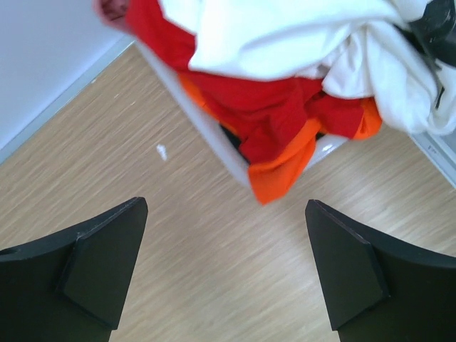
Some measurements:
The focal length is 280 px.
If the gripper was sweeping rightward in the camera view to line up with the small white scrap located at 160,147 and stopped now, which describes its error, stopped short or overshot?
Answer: overshot
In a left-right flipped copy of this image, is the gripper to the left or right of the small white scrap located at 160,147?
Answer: left
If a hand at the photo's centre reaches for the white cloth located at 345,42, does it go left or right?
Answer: right
